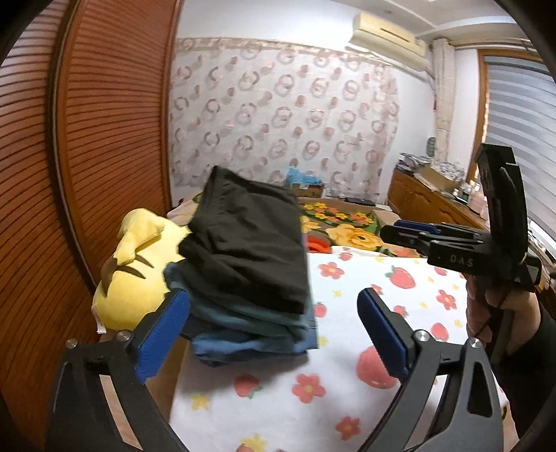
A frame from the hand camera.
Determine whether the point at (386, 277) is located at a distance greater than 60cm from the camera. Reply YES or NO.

NO.

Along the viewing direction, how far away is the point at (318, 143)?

About 185.5cm.

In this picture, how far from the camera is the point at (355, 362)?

About 24.1cm.

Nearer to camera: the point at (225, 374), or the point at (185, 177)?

The point at (225, 374).

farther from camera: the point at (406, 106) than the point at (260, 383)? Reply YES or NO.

YES.

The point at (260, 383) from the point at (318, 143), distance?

About 198.3cm.

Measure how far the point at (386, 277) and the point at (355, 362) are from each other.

About 21.9cm.

